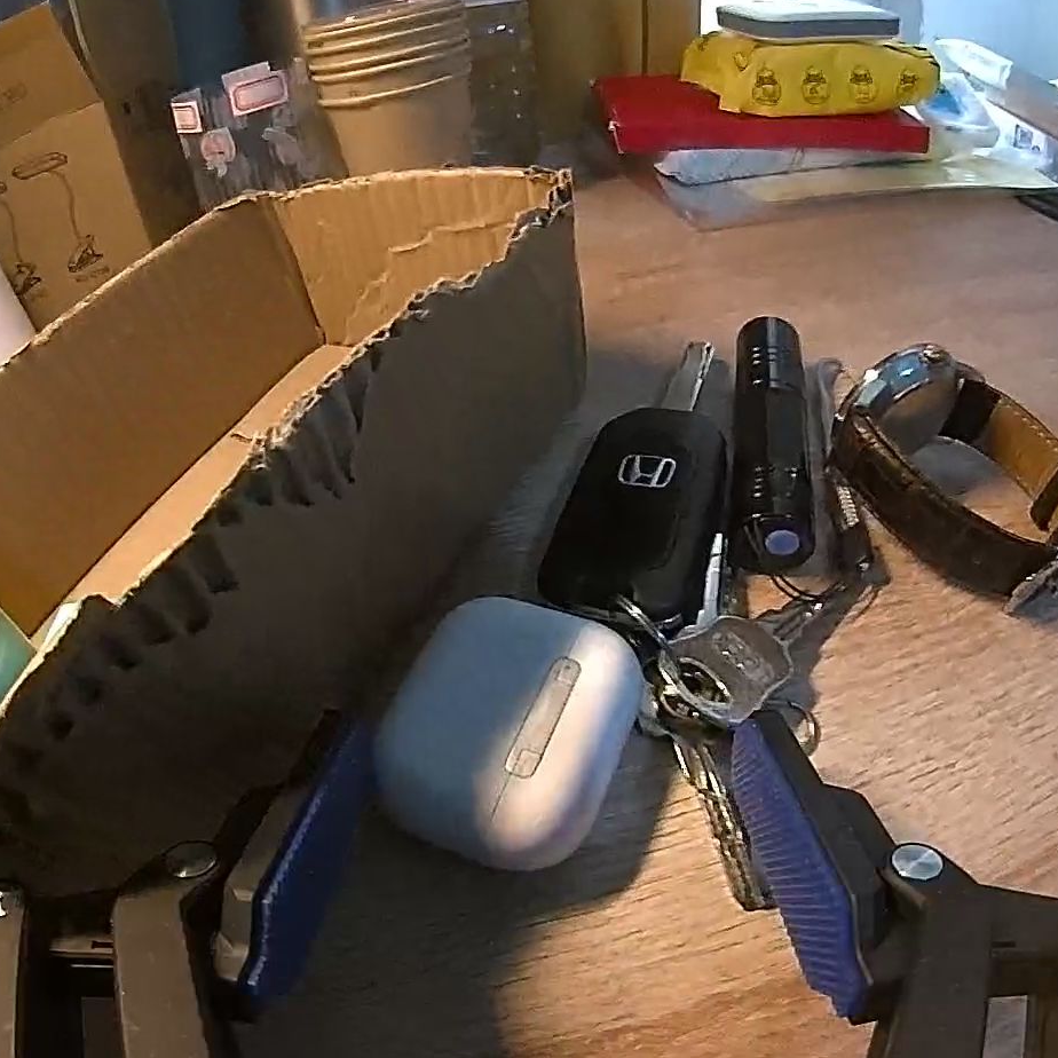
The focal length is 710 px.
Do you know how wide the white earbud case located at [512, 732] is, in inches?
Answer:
1.7 inches
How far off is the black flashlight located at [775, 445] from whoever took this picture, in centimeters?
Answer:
17.1 centimeters
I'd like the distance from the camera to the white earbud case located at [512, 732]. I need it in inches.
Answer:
4.8 inches
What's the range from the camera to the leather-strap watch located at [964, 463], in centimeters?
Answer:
18.1 centimeters
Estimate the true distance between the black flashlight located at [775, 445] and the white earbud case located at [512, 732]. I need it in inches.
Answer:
3.9 inches
